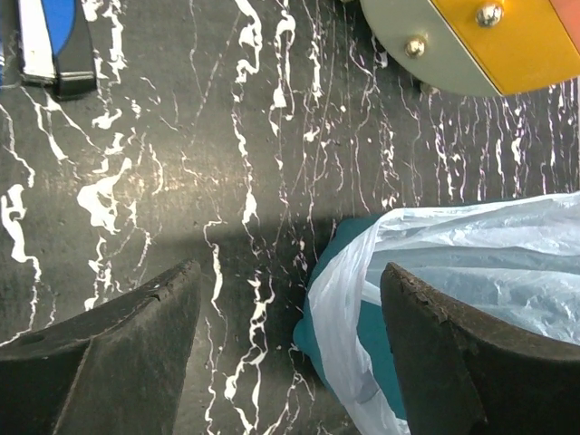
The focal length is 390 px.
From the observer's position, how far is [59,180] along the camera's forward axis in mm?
278

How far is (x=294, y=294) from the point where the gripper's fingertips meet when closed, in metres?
0.24

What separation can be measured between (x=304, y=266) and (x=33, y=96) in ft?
0.86

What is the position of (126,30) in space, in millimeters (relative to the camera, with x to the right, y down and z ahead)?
(-126, -144, 303)

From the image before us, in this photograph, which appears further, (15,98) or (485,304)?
(15,98)

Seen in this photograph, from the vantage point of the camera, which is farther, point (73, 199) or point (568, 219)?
point (73, 199)

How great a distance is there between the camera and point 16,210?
0.27m

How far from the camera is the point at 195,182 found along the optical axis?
0.33 meters

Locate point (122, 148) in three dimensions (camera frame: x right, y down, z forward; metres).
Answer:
(-0.128, -0.053, 0.302)

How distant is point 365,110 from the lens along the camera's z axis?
1.441 ft

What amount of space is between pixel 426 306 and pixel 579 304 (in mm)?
104

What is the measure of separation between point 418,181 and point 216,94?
0.899 ft

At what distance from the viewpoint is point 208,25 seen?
0.34 metres

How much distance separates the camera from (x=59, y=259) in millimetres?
278

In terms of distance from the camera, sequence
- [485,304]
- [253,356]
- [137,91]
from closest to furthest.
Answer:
[485,304] → [137,91] → [253,356]

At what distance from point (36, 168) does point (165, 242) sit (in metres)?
0.10

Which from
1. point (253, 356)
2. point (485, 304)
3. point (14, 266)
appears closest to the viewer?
point (485, 304)

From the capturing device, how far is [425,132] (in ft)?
1.63

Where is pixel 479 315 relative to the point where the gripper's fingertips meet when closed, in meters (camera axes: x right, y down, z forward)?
(0.045, 0.004, -0.059)

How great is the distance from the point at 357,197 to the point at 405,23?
0.18m

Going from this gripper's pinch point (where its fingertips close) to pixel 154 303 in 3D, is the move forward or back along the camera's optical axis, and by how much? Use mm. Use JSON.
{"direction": "back", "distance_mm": 50}

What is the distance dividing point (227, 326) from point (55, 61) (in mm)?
240

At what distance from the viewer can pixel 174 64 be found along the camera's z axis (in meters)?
0.32

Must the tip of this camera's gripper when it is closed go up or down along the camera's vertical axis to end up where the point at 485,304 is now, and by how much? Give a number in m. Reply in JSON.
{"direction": "down", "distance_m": 0.021}

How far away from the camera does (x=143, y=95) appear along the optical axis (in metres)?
0.31

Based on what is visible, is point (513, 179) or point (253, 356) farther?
point (513, 179)

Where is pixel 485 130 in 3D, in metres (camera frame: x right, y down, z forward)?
(0.288, -0.129, 0.570)
